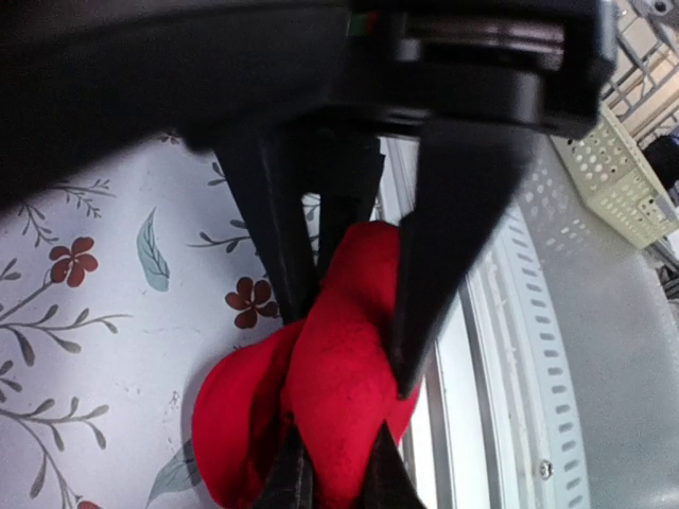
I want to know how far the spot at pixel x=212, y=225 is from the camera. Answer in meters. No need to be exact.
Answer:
0.13 meters from the camera.
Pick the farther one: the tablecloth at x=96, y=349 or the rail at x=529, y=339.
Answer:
The rail sits farther back.
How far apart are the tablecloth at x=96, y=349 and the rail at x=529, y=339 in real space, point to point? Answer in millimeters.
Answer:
I'd say 199 millimeters.
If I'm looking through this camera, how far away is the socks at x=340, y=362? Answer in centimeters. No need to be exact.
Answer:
Around 8 centimeters.
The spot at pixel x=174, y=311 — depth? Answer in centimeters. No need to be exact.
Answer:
That's 11 centimeters.
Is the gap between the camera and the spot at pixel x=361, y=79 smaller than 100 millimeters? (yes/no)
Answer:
Yes.
